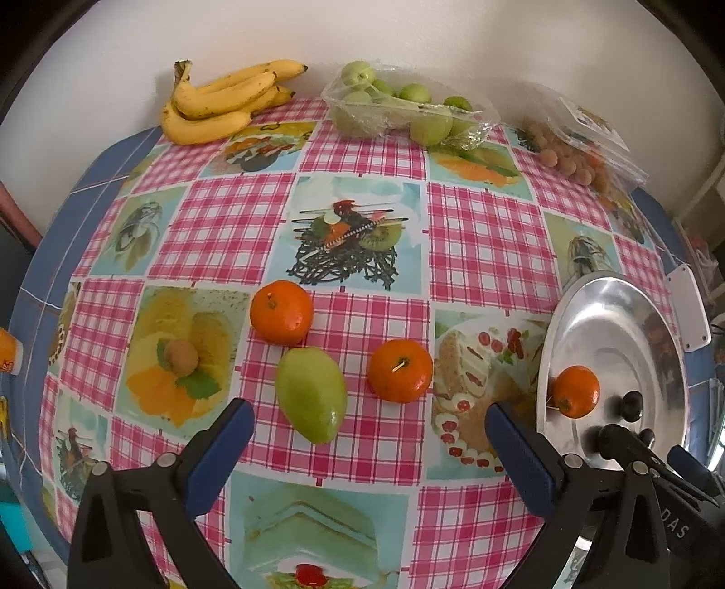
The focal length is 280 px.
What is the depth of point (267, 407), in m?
0.160
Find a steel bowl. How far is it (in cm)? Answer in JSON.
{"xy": [605, 325], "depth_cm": 18.2}
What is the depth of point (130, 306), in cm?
18.1
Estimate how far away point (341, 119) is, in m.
0.227
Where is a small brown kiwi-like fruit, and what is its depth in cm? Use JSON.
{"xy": [180, 352], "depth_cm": 14.8}
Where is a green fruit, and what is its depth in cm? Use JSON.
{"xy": [311, 387], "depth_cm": 13.3}
